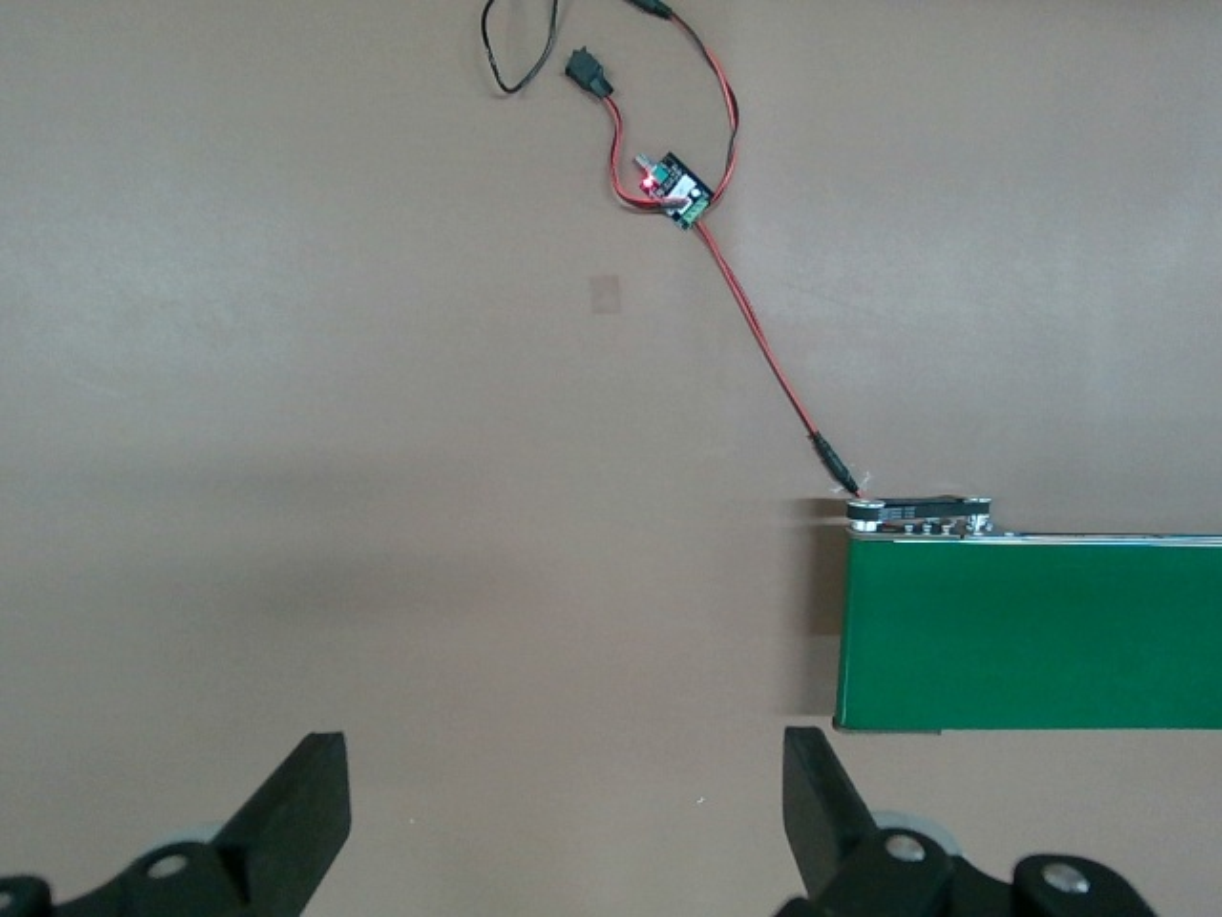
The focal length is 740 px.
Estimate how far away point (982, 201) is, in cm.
57.8
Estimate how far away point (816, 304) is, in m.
0.58
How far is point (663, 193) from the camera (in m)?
0.56
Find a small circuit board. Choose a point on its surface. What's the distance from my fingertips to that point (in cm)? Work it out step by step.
Where the fingertips would meet: pixel (570, 746), depth ≈ 16.4 cm
Small circuit board: pixel (669, 180), depth ≈ 55.9 cm
Ahead = object depth - fingertip depth = 55.9 - 16.4 = 39.5 cm
Right of the fingertips ≈ 5.0 cm
Down from the fingertips ≈ -27.9 cm
Straight-line distance = √(ahead² + right² + down²) = √(39.5² + 5.0² + (-27.9)²) = 48.6 cm
